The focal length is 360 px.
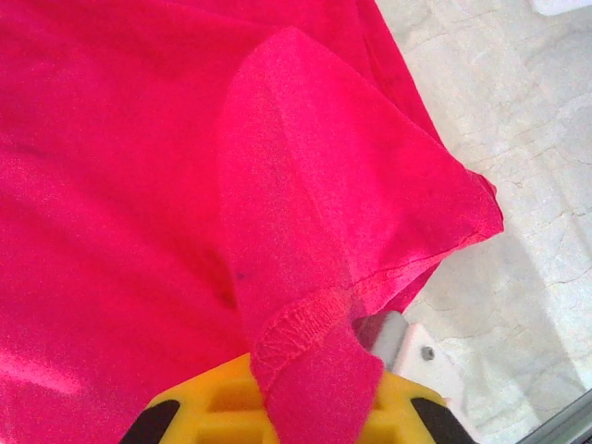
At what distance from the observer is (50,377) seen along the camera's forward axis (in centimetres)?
18.2

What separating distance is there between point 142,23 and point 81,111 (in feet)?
0.204

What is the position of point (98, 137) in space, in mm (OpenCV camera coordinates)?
(-107, -48, 201)

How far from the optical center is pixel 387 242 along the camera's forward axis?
255mm

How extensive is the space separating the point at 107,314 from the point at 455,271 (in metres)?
0.267

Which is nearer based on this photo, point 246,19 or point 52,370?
point 52,370

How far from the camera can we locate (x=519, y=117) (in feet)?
1.131

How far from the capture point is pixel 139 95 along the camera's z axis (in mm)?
208

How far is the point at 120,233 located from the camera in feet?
0.647

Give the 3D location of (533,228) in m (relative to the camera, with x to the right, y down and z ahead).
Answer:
(0.233, 0.005, 0.346)

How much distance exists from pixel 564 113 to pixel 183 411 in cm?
45.1

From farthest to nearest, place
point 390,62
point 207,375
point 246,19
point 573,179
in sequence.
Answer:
point 573,179 > point 390,62 > point 246,19 > point 207,375

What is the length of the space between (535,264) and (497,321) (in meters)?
0.072

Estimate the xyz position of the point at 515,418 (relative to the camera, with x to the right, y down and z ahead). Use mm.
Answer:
(206, 179, 329)

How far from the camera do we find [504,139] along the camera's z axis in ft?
1.106

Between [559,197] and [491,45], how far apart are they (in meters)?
0.164

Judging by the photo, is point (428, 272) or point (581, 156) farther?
point (581, 156)

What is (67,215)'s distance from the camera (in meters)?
0.189

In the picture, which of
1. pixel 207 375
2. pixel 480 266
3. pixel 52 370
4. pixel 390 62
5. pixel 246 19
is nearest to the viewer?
pixel 207 375

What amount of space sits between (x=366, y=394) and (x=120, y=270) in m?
0.167

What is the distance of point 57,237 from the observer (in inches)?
7.42

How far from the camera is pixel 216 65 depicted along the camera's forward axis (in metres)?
0.218

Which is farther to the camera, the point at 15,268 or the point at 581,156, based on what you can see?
the point at 581,156
